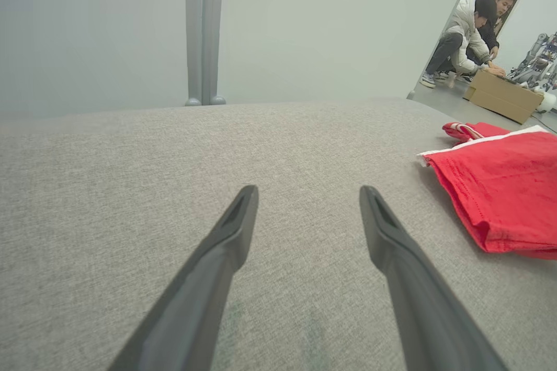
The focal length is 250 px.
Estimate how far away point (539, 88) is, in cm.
255.3
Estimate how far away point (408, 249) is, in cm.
7.4
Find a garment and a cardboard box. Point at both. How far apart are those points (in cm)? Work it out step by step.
Garment: pixel (541, 209), depth ≈ 23.6 cm
Cardboard box: pixel (492, 93), depth ≈ 229.1 cm
Offset across the image ≈ 172.5 cm
Depth offset = 229.1 - 23.6 = 205.5 cm
Total distance = √(offset across the image² + depth offset²) = √(172.5² + 205.5²) = 268.3 cm
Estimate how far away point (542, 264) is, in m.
0.25
